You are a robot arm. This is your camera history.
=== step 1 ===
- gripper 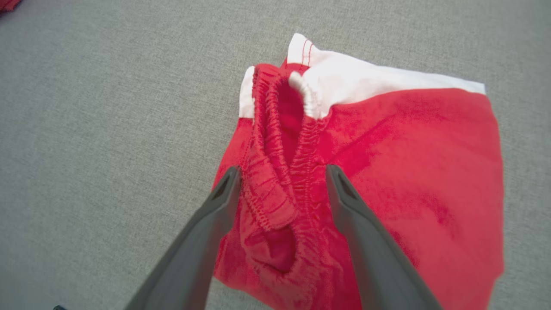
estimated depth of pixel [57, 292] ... 0.161 metres
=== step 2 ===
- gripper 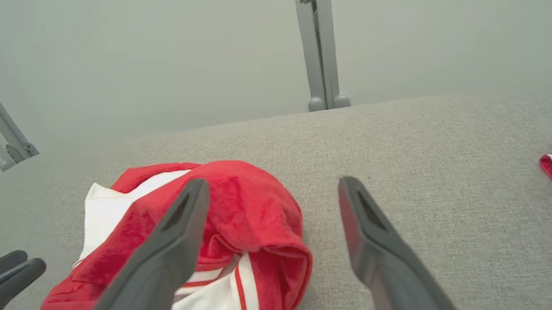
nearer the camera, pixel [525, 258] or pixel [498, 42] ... Pixel [525, 258]
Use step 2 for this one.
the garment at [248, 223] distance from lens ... 0.212 metres
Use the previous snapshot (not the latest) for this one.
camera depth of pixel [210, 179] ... 0.156 metres
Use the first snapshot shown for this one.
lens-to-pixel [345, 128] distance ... 0.130 metres
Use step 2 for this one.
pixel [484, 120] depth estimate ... 0.397 metres
